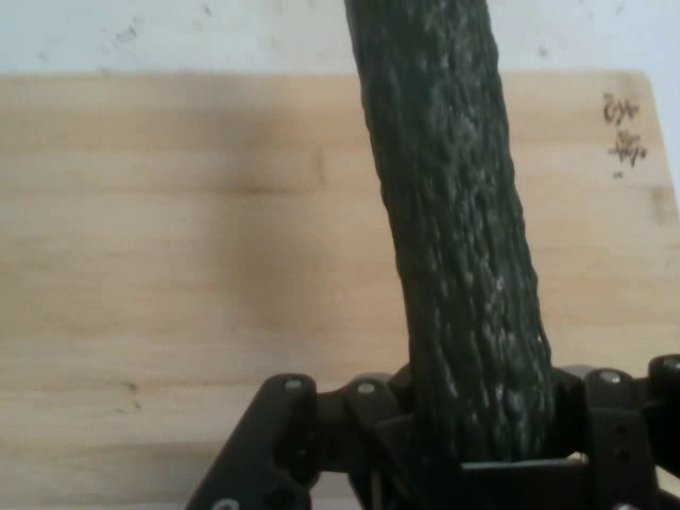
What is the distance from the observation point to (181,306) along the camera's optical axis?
230mm

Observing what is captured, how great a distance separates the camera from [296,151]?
0.827 ft

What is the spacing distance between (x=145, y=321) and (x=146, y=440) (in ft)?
0.133

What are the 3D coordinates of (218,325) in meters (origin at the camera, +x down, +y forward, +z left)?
(0.025, 0.228, 0.043)

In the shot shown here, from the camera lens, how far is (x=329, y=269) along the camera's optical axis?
0.236m

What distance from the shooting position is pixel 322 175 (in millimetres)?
249

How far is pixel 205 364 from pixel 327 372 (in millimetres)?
42

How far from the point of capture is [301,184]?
0.247 metres

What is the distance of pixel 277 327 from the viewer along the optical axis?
229 mm

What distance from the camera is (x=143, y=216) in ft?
0.791

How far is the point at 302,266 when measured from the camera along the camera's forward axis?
236 mm

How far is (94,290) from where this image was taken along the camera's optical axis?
0.231m

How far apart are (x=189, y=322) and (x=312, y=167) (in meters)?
0.075

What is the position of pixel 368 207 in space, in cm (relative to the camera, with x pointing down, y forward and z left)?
(-1.8, 24.5, -1.0)

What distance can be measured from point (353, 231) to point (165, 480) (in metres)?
0.108

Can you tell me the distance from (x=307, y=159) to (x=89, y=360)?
10.8 centimetres

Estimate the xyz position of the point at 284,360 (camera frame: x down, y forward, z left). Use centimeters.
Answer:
(3.7, 22.4, 2.0)

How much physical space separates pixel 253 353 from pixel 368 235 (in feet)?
0.199
